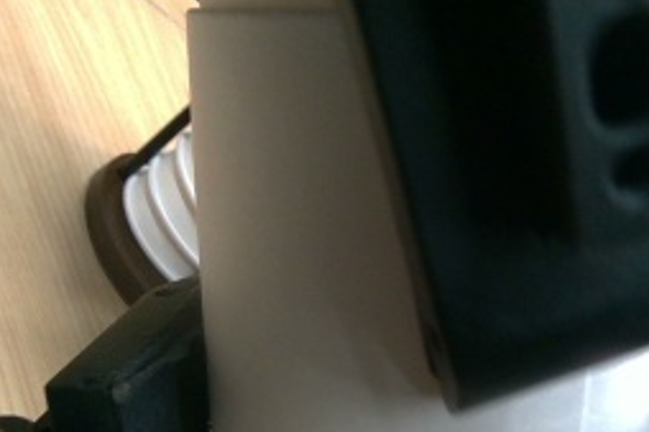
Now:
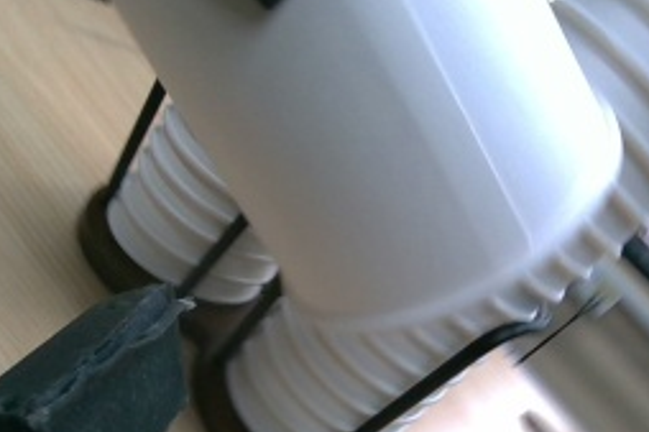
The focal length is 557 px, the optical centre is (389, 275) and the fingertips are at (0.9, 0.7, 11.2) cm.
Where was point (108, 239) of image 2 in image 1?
[118, 211]
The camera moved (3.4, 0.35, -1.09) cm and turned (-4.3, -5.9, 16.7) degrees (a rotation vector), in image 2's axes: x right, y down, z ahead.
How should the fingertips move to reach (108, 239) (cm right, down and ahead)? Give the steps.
Same point in image 1: (118, 211)
Lens distortion: small
With the camera's turn undone = (118, 211) rotated by (4.3, 5.9, -16.7) degrees = (171, 242)
Parallax in x = 171 − 108 = 63 px
Pixels from centre = 171 − 389 = -218 px
Depth = (focal length × move right − pixels from centre × move ahead) ÷ parallax = (557 × 3.4 − (-218) × (-1.09)) ÷ 63 = (1893.8 − 237.62) ÷ 63 = 1656.18 ÷ 63 = 26.3 cm
Right of the camera = (x − centre x) × depth ÷ focal length = (108 − 389) × 26.3 ÷ 557 = -13.3 cm
Down from the camera = (y − centre y) × depth ÷ focal length = (239 − 275) × 26.3 ÷ 557 = -1.7 cm
From the fingertips = (right, down, depth) − fingertips = (-13.3, -1.7, 26.3) − (0.9, 0.7, 11.2) = (-14.2, -2.4, 15.1) cm
Between the fingers? no
